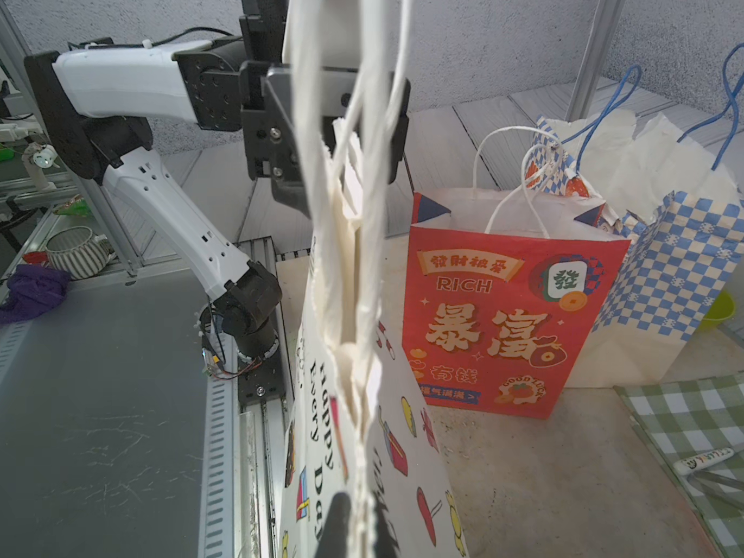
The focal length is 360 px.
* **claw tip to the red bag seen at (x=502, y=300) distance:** 0.342 meters
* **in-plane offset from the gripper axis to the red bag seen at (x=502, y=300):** right by 0.155 meters and down by 0.098 meters
